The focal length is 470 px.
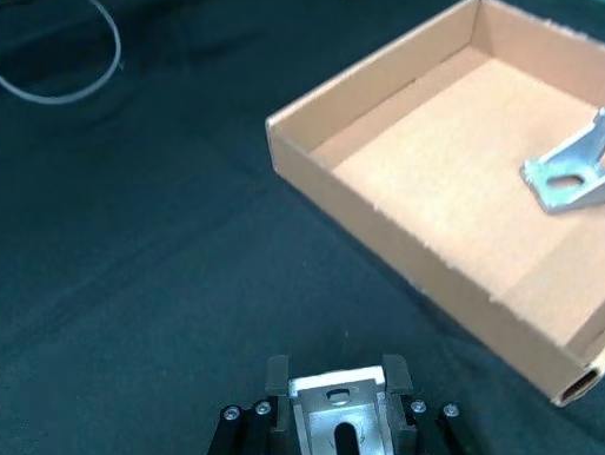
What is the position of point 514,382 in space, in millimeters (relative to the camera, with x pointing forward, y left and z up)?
(211, -96, -70)

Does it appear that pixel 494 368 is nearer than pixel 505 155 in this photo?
Yes

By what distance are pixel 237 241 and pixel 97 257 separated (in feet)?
0.26

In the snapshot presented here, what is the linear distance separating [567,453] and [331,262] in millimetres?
134

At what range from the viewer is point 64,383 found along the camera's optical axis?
222 mm

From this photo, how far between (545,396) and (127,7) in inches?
17.51

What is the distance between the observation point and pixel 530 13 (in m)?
0.38

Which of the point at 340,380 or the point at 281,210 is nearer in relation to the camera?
the point at 340,380

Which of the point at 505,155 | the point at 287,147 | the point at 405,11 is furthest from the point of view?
the point at 405,11

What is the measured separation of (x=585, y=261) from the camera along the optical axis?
0.796ft

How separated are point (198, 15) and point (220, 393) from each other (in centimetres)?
33.4

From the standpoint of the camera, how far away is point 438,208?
268 mm

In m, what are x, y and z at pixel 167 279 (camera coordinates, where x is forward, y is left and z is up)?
(0.252, 0.073, -0.028)

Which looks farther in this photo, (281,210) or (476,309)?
(281,210)

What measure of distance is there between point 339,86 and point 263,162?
2.66 inches

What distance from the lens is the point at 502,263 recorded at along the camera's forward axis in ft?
0.80

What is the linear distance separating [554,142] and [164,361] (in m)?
0.27

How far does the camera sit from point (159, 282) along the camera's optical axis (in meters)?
0.25

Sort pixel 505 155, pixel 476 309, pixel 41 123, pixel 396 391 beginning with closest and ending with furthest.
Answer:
pixel 396 391, pixel 476 309, pixel 505 155, pixel 41 123

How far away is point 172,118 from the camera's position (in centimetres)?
32.9

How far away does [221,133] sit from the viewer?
1.041ft

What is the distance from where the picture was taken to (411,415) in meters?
0.14

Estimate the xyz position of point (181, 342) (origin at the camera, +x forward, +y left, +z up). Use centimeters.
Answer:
(23.1, 6.0, -5.7)
